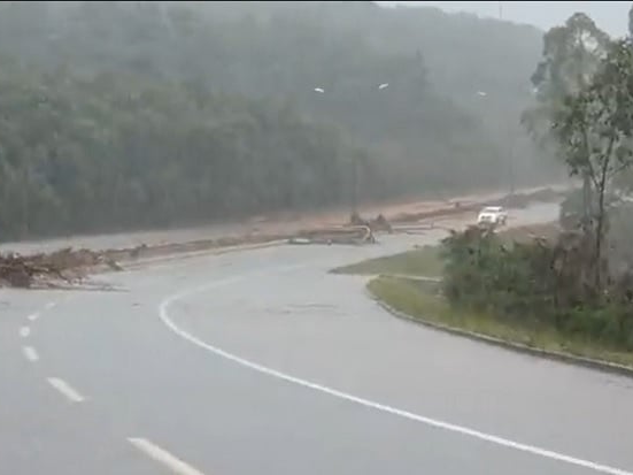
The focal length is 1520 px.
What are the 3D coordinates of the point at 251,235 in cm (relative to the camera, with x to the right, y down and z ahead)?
(-302, -11, 7021)

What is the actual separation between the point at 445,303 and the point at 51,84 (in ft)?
134

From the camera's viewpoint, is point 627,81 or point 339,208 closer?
point 627,81

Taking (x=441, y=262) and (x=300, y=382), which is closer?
(x=300, y=382)

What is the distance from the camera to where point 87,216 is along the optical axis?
64.1 metres

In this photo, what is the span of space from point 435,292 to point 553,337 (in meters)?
13.8

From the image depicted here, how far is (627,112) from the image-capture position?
27966mm

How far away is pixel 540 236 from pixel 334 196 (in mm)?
46710

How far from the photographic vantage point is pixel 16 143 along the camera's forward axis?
5945 centimetres

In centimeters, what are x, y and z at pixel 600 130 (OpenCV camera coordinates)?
(535, -201, 2862)

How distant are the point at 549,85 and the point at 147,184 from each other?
1297 inches

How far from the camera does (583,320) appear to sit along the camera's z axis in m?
24.8

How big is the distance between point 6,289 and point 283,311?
10318mm

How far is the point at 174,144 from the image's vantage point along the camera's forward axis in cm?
7598

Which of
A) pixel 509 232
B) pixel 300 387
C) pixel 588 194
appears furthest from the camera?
pixel 509 232

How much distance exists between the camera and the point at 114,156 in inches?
2753

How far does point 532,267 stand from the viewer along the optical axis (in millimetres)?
27586

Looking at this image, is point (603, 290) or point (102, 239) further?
point (102, 239)

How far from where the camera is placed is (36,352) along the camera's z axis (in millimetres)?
21196

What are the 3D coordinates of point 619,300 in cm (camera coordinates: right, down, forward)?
(482, 100, 2413)

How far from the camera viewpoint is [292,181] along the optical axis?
78.4 m

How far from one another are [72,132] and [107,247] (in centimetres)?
895

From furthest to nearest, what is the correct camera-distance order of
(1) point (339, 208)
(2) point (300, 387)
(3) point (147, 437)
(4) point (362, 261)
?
(1) point (339, 208), (4) point (362, 261), (2) point (300, 387), (3) point (147, 437)
